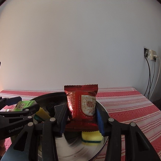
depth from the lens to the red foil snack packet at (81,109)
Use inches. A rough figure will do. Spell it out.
Four inches.
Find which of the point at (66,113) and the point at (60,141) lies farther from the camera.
The point at (60,141).
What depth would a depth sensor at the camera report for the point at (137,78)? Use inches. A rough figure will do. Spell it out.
Seventeen inches.
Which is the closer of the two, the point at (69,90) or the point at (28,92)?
The point at (69,90).
